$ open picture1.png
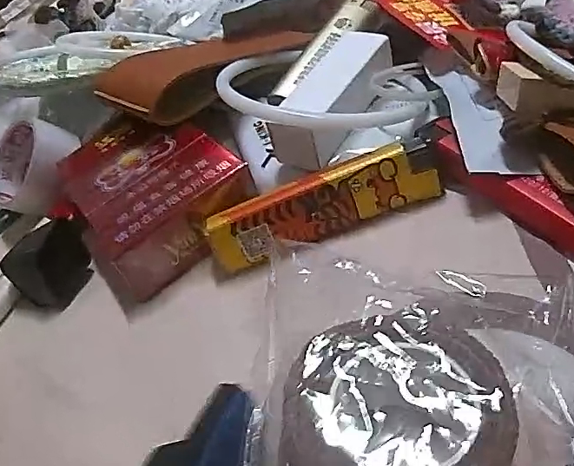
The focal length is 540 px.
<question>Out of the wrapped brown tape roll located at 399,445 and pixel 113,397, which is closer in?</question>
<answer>Between the wrapped brown tape roll located at 399,445 and pixel 113,397, the one more in the foreground is the wrapped brown tape roll located at 399,445.</answer>
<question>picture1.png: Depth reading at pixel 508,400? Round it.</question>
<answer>Pixel 508,400 lies at roughly 9 centimetres from the camera.</answer>
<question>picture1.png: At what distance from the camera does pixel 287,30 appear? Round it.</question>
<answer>Pixel 287,30 has a depth from the camera of 25 centimetres.</answer>
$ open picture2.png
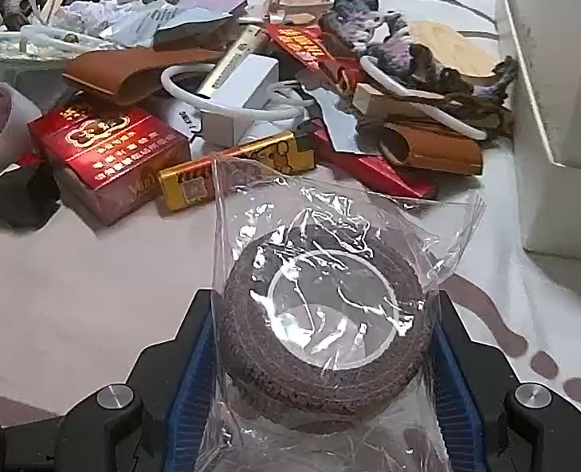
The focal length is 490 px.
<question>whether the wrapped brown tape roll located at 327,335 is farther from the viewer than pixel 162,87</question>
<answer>no</answer>
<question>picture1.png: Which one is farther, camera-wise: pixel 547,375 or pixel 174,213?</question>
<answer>Of pixel 547,375 and pixel 174,213, the one with the larger depth is pixel 174,213.</answer>
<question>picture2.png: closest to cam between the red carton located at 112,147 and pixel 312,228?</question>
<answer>Depth-wise, of the red carton located at 112,147 and pixel 312,228, the nearer is pixel 312,228.</answer>
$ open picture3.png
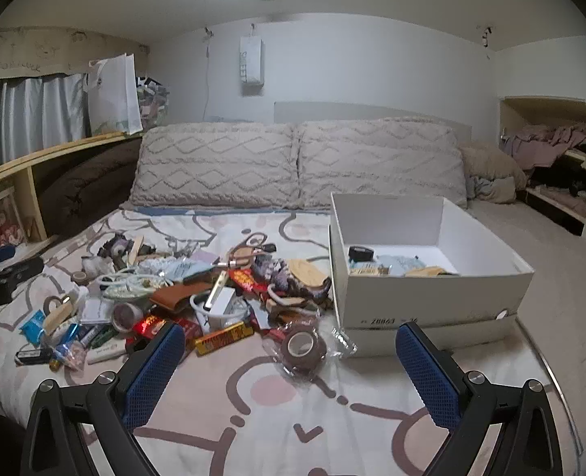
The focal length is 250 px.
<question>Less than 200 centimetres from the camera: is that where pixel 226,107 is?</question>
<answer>yes</answer>
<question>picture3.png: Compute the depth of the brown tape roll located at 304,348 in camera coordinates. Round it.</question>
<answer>The depth of the brown tape roll located at 304,348 is 24 centimetres.</answer>
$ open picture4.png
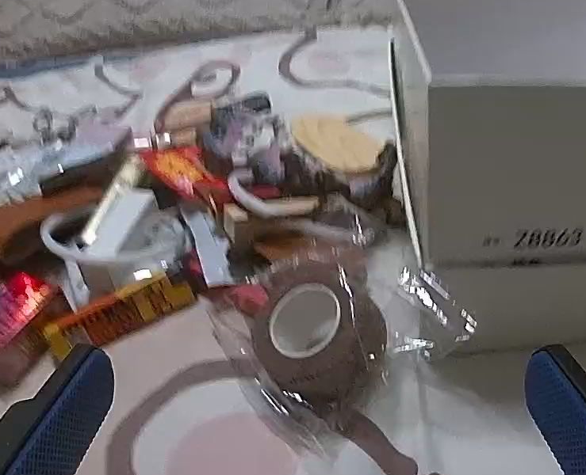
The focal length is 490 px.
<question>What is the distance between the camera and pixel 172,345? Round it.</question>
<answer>Pixel 172,345 lies at roughly 21 centimetres from the camera.</answer>
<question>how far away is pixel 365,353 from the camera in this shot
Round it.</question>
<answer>The camera depth at pixel 365,353 is 16 centimetres.</answer>
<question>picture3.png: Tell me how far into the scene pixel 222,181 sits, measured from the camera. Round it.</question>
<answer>Relative to the camera, pixel 222,181 sits at a depth of 83 centimetres.</answer>
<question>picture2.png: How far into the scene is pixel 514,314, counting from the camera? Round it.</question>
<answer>In camera coordinates, pixel 514,314 has a depth of 17 centimetres.</answer>
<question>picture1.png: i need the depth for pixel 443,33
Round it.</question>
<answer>The estimated depth of pixel 443,33 from the camera is 20 centimetres.</answer>
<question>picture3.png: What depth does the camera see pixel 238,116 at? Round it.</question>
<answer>Pixel 238,116 has a depth from the camera of 126 centimetres.</answer>
